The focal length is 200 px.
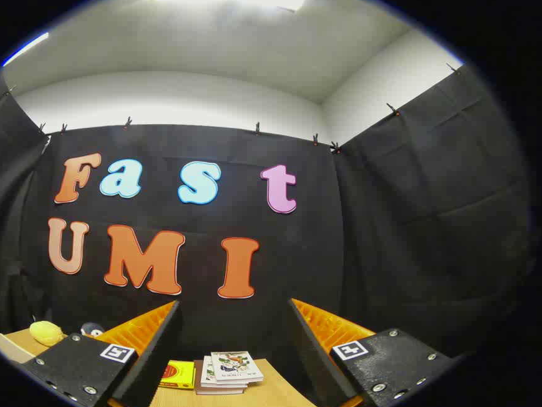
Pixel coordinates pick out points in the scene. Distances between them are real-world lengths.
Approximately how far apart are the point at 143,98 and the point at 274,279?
1988mm

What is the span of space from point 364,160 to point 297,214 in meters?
0.601

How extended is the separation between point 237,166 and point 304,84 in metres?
1.843

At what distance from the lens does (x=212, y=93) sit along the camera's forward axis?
170.2cm

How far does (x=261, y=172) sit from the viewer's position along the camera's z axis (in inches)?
42.64

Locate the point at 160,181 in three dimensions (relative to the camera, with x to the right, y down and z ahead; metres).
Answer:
(-0.525, -0.129, 0.880)

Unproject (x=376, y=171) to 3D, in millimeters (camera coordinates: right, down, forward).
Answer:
(620, -216, 1070)

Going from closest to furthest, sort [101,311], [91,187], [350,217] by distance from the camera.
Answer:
[101,311] → [91,187] → [350,217]

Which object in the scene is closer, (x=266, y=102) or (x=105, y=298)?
(x=105, y=298)

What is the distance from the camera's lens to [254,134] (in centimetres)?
119.5

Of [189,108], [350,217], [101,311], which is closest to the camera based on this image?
[101,311]

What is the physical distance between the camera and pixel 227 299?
0.762m

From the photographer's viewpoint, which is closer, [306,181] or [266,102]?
[306,181]

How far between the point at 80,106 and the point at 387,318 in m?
2.944

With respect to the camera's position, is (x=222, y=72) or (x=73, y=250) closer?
(x=73, y=250)

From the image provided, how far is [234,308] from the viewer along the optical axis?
0.754 metres

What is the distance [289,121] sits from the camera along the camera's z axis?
1923 mm

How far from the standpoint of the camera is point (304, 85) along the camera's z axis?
2.066 meters

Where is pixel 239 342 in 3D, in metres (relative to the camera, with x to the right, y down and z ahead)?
(-0.106, 0.690, 0.689)

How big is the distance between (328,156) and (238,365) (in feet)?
4.604

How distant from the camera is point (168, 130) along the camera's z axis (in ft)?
3.363

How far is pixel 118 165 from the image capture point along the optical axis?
2.759 ft

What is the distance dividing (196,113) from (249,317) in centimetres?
173.7
